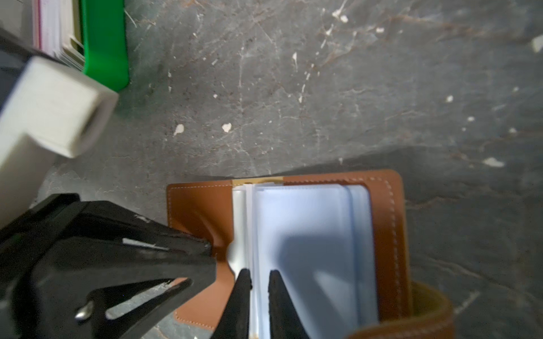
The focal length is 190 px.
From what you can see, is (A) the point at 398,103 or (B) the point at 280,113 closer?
(A) the point at 398,103

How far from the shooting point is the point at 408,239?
0.312ft

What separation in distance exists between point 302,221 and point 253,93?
0.295 feet

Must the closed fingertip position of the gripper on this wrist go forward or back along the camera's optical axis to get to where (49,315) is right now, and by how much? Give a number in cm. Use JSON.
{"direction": "back", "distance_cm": 1.9}

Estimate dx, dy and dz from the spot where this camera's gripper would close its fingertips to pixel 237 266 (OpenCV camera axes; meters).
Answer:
(-0.014, 0.010, 0.034)

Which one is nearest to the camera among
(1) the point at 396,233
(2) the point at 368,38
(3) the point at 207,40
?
(1) the point at 396,233

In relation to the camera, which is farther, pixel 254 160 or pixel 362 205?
pixel 254 160

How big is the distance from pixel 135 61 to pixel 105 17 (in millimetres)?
42

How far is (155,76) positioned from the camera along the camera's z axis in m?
0.185

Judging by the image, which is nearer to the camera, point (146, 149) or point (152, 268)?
point (152, 268)

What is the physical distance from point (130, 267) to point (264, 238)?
6.8 centimetres

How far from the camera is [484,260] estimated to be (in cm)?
8.3

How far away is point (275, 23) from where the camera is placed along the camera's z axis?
0.130 metres

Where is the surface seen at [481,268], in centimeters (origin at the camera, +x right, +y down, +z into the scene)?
(9.7, 4.0, 8.3)

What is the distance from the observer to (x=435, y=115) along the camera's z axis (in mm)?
91

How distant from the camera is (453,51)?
89 mm

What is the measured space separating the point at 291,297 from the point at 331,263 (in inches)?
1.12

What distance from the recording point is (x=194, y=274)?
0.373ft

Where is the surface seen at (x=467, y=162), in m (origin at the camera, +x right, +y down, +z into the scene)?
(0.094, -0.003, 0.086)

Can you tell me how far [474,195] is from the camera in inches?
3.34

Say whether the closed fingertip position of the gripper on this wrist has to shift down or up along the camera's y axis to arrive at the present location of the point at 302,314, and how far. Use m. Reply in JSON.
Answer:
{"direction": "down", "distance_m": 0.018}

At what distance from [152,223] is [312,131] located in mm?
119

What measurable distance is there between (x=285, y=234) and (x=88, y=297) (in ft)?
0.310

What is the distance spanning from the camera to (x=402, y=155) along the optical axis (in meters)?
0.097

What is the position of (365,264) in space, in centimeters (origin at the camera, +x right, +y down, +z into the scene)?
(4.7, 4.0, 8.5)

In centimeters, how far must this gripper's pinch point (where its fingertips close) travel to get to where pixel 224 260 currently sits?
4.9

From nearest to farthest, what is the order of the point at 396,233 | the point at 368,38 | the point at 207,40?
1. the point at 396,233
2. the point at 368,38
3. the point at 207,40
